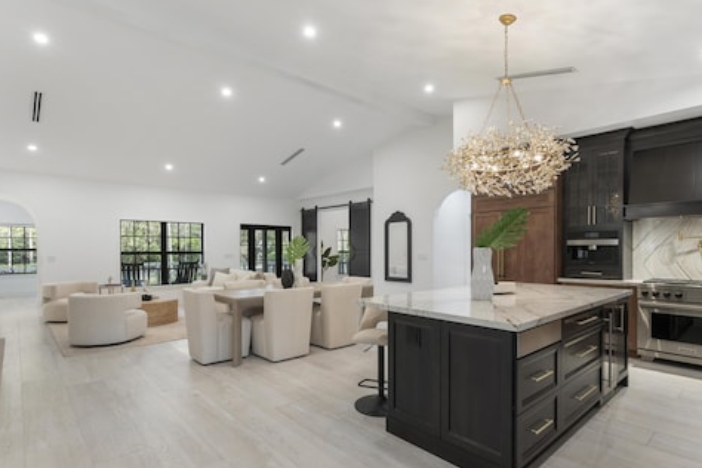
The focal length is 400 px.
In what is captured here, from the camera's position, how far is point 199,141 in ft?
27.5

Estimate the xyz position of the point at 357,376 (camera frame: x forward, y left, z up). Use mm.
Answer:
(4079, -75, -1473)

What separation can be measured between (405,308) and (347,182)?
8.39 meters

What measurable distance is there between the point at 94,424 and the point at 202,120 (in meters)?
5.69

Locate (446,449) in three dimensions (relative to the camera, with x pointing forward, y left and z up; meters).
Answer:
(2.43, -0.60, -1.34)

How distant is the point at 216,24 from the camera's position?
4.38 meters

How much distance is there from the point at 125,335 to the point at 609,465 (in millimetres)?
5657

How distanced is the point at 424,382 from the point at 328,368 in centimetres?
205

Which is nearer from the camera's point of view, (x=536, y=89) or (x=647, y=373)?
(x=647, y=373)

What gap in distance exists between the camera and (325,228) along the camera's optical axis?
40.6 feet

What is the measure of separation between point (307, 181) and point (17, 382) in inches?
332

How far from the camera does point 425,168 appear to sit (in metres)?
7.68

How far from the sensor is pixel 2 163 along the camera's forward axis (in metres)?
8.58

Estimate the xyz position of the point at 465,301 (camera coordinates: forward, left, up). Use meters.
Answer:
(2.89, -0.84, -0.50)

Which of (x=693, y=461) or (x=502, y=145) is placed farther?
(x=502, y=145)

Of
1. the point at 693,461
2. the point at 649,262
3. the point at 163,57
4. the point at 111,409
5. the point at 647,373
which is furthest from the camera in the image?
the point at 163,57

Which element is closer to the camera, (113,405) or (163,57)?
(113,405)

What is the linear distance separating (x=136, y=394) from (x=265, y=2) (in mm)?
3691

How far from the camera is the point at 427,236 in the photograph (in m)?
7.52

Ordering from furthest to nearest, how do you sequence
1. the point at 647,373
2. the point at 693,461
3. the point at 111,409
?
the point at 647,373 → the point at 111,409 → the point at 693,461

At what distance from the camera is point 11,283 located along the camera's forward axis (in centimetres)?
1172

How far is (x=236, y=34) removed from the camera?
4.55 metres

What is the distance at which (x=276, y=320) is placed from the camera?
4.62 m
